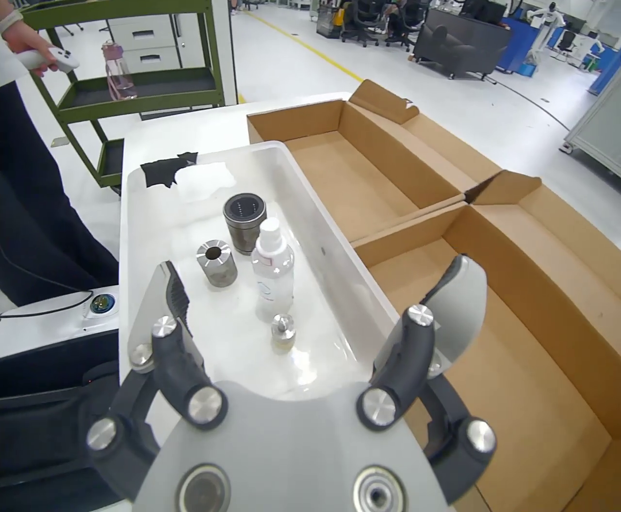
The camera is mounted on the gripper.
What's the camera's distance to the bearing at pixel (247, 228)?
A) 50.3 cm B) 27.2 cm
B)
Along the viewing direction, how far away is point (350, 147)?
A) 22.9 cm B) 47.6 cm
B)
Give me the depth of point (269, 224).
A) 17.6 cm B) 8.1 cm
A)
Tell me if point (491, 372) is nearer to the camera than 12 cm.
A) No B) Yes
A)
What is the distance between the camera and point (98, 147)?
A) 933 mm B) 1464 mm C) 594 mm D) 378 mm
B)
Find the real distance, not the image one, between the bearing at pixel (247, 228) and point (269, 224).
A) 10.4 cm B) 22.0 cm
A)
